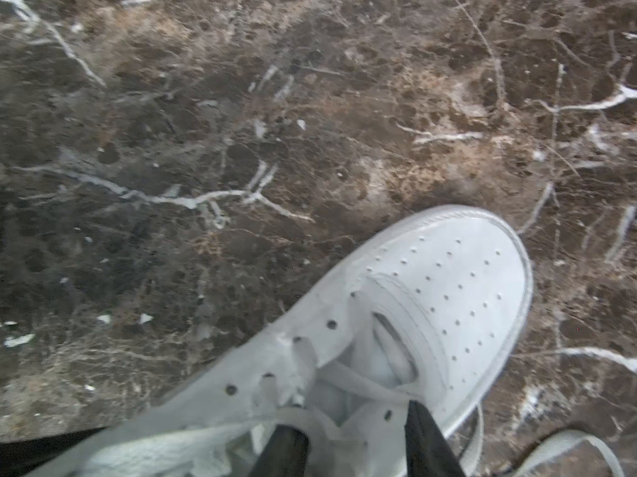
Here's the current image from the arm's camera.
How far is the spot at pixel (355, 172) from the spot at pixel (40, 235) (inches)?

9.0in

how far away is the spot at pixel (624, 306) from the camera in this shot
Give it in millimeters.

172mm

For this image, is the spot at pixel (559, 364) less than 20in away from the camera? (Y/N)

Y

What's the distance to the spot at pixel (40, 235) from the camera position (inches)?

9.7in

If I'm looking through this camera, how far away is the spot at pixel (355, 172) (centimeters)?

21.9cm

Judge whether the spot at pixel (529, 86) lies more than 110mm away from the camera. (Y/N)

Y

